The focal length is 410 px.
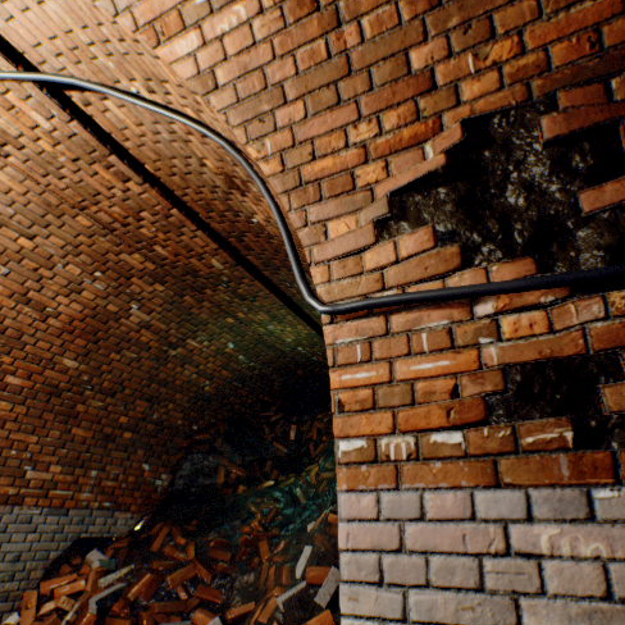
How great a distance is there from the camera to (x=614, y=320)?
1.17 metres

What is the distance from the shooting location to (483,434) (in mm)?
1235

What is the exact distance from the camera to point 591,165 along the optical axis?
1364mm

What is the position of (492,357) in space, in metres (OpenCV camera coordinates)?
(0.60, 0.15, 1.32)

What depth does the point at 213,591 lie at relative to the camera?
13.0 ft

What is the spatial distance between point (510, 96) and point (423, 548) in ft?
5.20

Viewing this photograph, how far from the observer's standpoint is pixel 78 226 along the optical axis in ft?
13.7

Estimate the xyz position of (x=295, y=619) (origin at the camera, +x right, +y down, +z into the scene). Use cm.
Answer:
(-14, 264, 334)

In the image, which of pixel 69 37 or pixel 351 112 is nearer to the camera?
pixel 351 112

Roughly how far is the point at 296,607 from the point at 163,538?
1.80m

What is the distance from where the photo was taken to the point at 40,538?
4647mm

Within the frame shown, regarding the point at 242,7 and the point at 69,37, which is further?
the point at 69,37

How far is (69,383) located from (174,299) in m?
1.58

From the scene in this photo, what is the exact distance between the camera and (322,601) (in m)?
3.31

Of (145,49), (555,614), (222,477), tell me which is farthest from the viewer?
(222,477)

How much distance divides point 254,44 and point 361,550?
6.90 ft

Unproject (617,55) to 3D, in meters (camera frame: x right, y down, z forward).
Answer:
(1.02, -0.85, 1.37)

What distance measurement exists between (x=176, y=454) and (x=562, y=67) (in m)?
6.60

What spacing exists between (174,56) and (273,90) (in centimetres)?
54

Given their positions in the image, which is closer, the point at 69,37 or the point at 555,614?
the point at 555,614

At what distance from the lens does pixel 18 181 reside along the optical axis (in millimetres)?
3721

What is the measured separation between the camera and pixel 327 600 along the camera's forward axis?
3.30 metres

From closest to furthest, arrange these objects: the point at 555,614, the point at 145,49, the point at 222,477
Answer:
the point at 555,614 < the point at 145,49 < the point at 222,477
